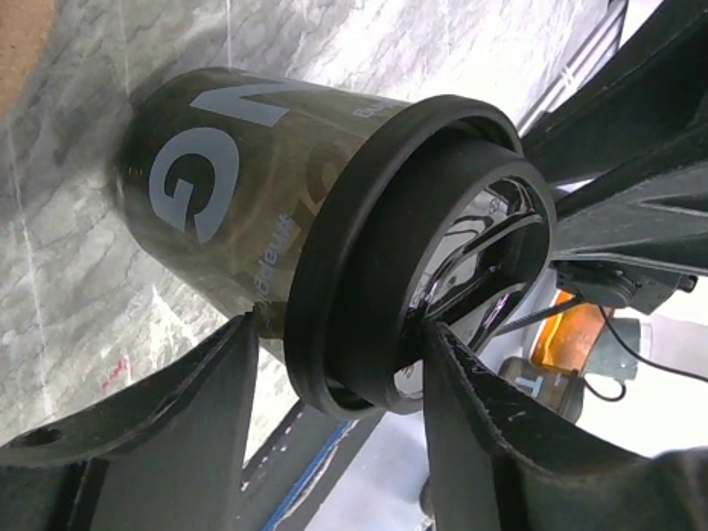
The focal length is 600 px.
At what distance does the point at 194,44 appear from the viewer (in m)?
0.18

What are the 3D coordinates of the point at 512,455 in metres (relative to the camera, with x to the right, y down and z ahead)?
(0.018, 0.022, 0.068)

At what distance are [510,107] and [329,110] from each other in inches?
13.38

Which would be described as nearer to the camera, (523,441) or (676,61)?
(523,441)

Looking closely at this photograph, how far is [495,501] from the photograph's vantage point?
6.3 centimetres

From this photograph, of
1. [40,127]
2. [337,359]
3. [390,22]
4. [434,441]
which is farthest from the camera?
[390,22]

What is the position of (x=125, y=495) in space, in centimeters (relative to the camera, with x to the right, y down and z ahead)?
(-2.6, 2.6, 6.8)

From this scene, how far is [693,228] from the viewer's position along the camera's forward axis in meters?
0.18

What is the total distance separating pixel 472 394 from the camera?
0.10 m

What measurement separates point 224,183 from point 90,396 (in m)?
0.11

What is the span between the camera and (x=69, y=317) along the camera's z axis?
187 mm

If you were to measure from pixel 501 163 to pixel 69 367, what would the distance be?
151 millimetres

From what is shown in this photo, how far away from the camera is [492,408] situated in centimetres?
9.0

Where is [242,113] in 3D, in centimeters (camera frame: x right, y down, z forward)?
(-2.8, -3.9, 15.1)

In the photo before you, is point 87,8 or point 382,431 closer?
point 87,8

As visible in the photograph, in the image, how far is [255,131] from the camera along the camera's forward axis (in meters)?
0.14

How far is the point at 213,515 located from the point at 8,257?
0.10 metres

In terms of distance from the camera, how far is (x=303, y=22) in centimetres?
22.2

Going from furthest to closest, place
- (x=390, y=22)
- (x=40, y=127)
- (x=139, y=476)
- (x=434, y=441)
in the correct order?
1. (x=390, y=22)
2. (x=40, y=127)
3. (x=434, y=441)
4. (x=139, y=476)

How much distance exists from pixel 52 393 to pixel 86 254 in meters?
0.05

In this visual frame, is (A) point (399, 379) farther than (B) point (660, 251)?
No

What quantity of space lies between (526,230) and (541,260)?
0.01 metres

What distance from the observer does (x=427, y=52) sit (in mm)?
307
